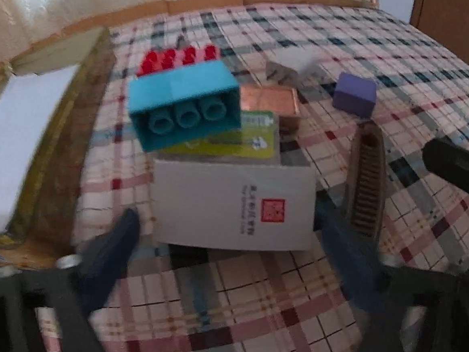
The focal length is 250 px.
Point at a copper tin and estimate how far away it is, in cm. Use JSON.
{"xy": [271, 101], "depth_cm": 18.8}
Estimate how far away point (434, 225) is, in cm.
12.1
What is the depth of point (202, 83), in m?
0.137
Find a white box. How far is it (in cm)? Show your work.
Pixel: (233, 204)
Edge pixels: (154, 202), (314, 210)
Span in pixels = √((314 - 154)² + (210 - 202)²) = 160 px
Physical span ≈ 7.4 cm
Depth = focal length × physical span / span in pixels = 250 × 7.4 / 160 = 11.6 cm
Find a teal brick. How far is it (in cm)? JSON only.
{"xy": [184, 109], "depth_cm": 13.6}
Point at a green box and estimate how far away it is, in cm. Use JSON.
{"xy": [237, 144], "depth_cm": 14.5}
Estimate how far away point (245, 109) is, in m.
0.182
